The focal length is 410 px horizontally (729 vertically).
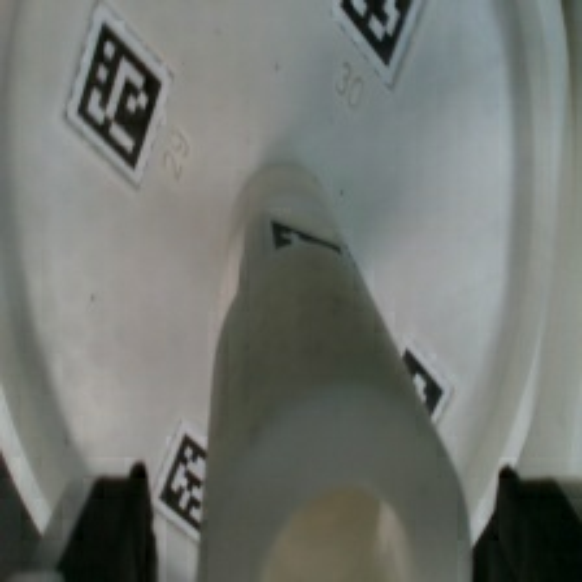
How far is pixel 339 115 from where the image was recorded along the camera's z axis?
14.4 centimetres

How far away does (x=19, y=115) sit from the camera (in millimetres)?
133

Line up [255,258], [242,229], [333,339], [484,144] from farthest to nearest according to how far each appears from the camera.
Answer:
[484,144] → [242,229] → [255,258] → [333,339]

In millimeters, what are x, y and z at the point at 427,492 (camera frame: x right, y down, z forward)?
(19, 17, 60)

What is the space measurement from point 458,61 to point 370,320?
9.4 centimetres

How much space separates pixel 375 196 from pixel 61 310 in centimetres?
11.6

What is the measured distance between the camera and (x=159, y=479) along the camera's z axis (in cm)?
16.5

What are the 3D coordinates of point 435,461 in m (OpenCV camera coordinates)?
(0.020, 0.014, 0.060)

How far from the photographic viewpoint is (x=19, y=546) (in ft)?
0.552

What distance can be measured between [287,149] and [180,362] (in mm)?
61

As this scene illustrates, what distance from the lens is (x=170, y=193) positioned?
0.472 feet

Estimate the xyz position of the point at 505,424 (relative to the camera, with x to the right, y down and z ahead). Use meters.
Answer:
(0.086, 0.032, 0.168)

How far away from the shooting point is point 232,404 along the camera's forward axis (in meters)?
0.068

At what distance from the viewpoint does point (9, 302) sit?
0.475 ft

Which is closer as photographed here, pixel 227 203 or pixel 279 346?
pixel 279 346

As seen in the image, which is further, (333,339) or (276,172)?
(276,172)

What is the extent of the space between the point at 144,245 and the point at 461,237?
4.64 inches

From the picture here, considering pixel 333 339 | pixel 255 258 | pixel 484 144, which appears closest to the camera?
pixel 333 339

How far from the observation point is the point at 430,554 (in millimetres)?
62

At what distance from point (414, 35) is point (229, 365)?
0.330 feet

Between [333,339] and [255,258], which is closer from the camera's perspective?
[333,339]

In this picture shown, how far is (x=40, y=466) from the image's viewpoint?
6.01 inches

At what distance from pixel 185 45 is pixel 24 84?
52 millimetres
